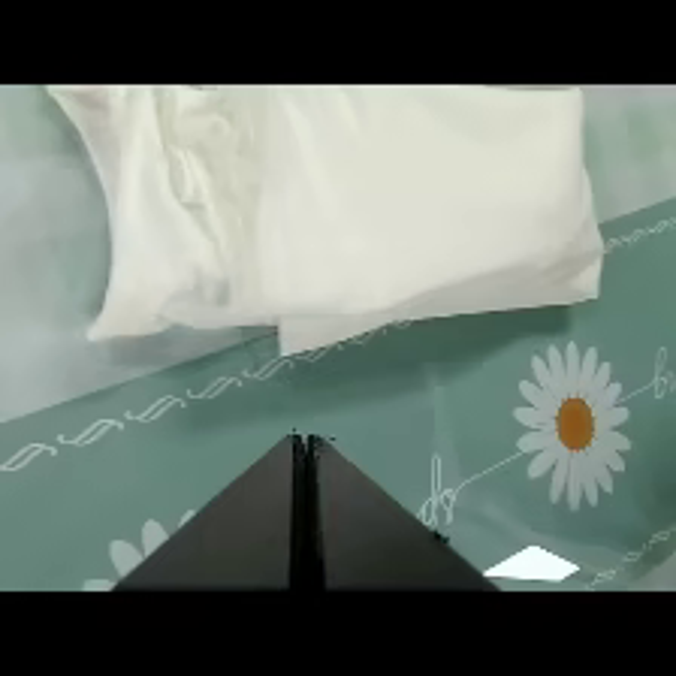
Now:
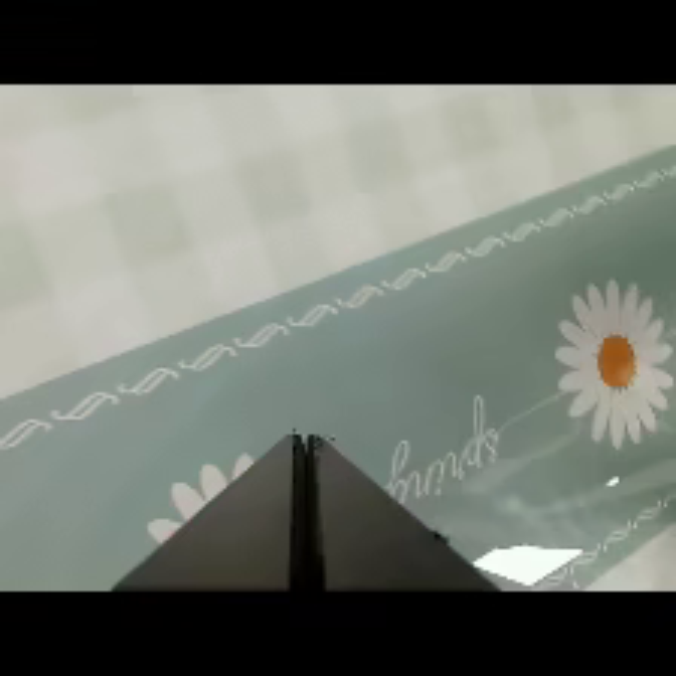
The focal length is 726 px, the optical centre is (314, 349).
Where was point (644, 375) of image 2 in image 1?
[602, 438]
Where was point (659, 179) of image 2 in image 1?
[616, 245]
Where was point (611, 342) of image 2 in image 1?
[569, 404]
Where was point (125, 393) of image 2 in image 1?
[64, 445]
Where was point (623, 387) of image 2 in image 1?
[581, 449]
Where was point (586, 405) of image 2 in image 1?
[545, 466]
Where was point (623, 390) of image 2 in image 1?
[581, 452]
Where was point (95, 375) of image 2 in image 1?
[34, 424]
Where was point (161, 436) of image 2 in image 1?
[102, 490]
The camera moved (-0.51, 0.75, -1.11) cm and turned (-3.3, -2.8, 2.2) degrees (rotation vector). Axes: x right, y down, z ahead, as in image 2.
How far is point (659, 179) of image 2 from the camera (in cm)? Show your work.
Match in image 1: (616, 245)
Lens distortion: small
With the camera's turn undone = (616, 245) rotated by (3.3, 2.8, -2.2) degrees = (657, 186)
Shift in y = 186 − 179 = 7 px, too small to triangulate
Depth ≈ 55.9 cm
